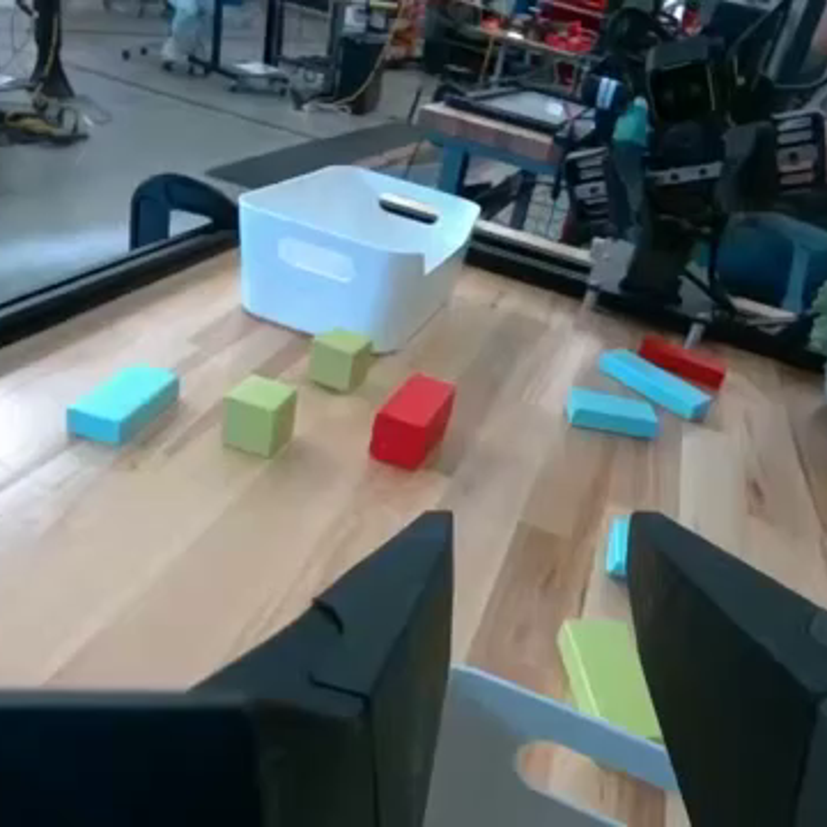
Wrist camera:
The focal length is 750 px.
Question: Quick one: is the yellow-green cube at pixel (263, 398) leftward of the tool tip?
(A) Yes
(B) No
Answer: (A) Yes

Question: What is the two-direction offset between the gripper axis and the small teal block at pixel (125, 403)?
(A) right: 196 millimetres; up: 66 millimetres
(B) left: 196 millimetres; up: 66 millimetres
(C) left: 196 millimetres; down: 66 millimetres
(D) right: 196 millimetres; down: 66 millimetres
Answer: (C) left: 196 millimetres; down: 66 millimetres

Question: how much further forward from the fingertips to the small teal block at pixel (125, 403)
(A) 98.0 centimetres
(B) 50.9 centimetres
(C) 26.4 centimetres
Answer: (C) 26.4 centimetres

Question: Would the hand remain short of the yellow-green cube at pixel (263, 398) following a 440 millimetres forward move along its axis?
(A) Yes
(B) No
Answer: (B) No

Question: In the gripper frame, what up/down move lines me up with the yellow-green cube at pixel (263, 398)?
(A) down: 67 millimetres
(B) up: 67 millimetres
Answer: (A) down: 67 millimetres

